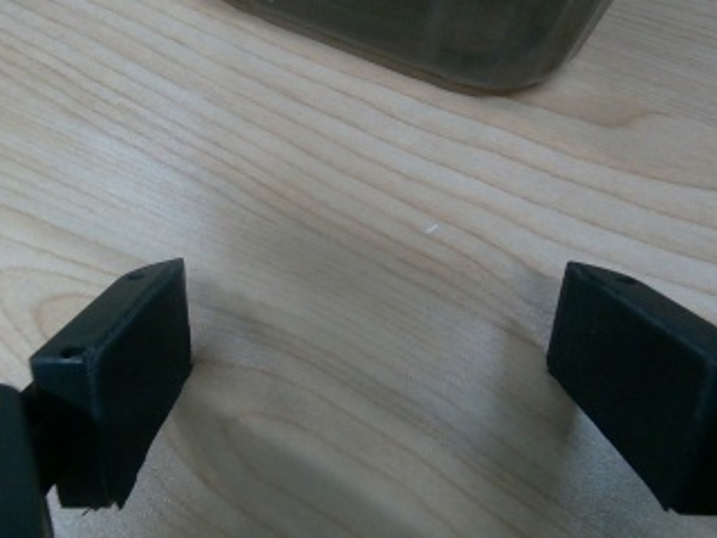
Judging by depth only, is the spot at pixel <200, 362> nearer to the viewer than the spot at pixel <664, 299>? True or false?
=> false
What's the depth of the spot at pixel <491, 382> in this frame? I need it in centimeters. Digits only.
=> 10.3
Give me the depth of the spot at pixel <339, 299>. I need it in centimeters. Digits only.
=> 11.0
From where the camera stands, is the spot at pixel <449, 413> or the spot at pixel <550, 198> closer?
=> spot at pixel <449, 413>
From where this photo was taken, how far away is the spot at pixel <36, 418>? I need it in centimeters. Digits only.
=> 5.9
